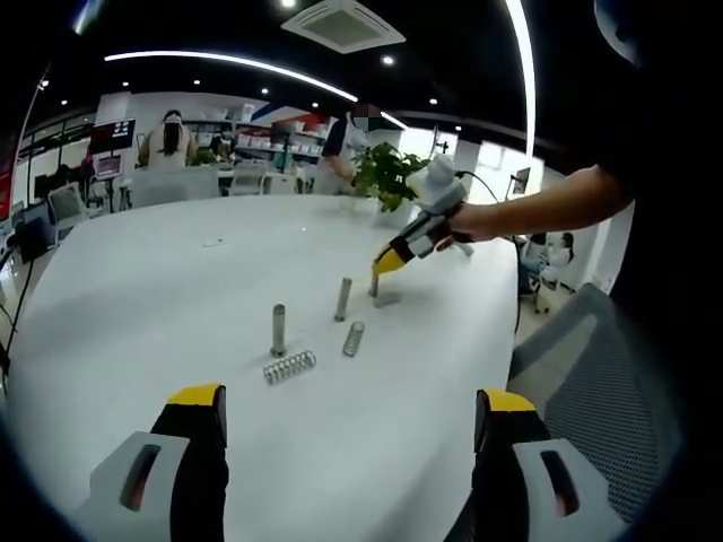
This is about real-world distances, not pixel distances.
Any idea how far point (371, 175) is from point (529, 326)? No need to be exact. 242 cm
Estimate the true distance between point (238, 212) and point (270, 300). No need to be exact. 57 cm
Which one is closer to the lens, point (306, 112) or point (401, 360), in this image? Point (401, 360)
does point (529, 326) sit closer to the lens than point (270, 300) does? Nope
